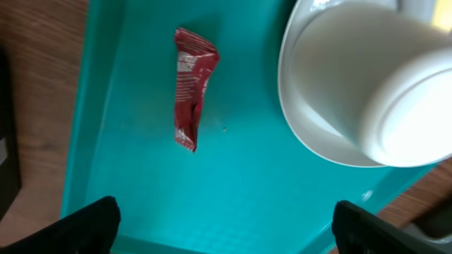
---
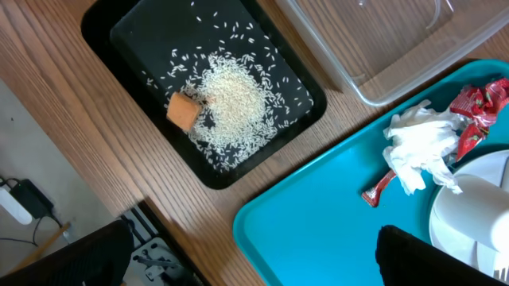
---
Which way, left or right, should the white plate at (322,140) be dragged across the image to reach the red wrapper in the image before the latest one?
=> Left
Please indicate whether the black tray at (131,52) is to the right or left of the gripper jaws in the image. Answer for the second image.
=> Left
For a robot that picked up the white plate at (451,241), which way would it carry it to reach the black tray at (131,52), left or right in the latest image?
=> Left
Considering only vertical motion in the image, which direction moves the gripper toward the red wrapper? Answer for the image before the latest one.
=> Up
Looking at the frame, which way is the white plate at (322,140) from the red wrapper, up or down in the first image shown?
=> Down
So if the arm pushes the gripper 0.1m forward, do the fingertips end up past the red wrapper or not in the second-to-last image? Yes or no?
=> Yes
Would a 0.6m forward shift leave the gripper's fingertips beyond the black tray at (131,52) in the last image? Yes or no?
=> Yes
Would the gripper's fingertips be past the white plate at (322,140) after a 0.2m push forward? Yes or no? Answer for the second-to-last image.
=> Yes
